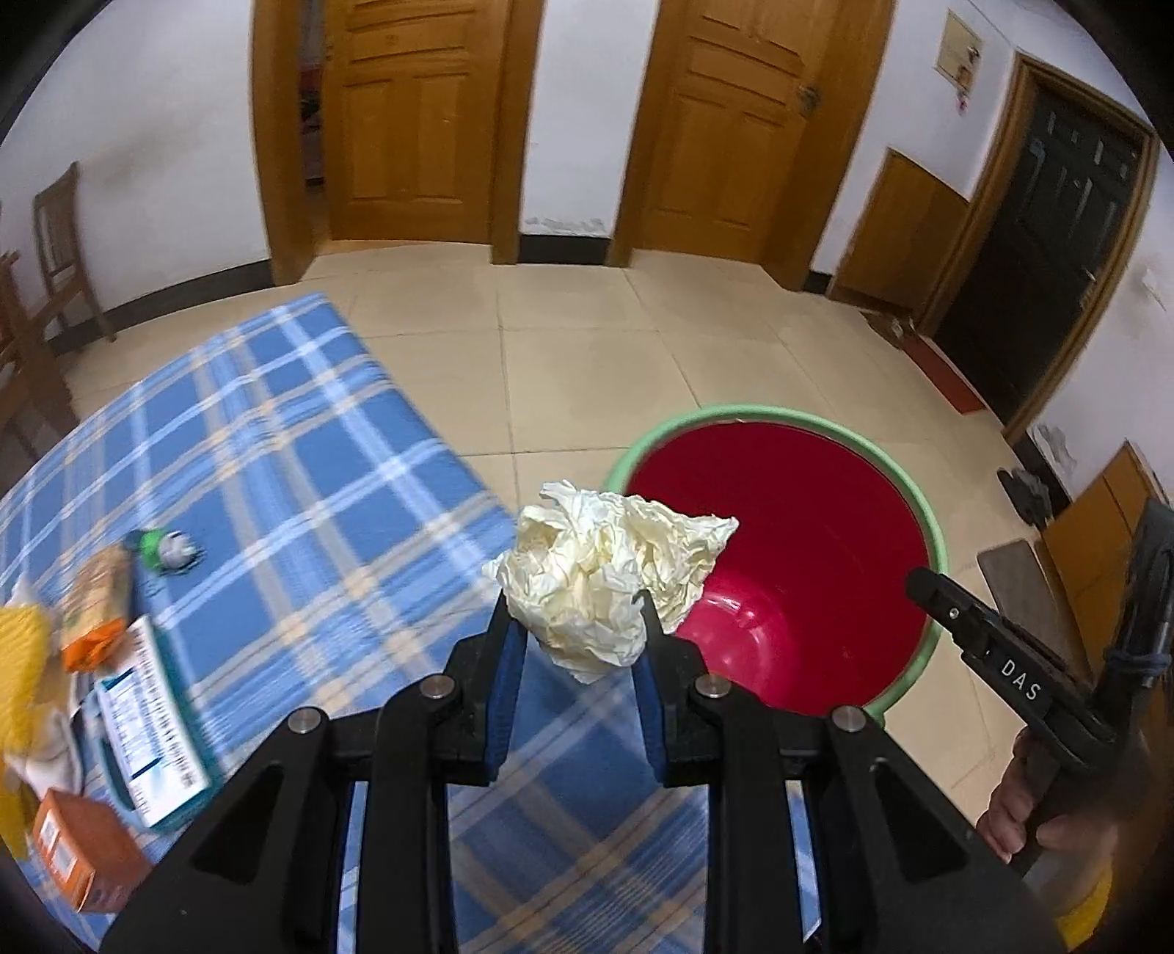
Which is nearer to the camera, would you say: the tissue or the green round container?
The tissue
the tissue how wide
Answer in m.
0.053 m
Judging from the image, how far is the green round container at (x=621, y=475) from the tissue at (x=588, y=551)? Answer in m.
0.166 m
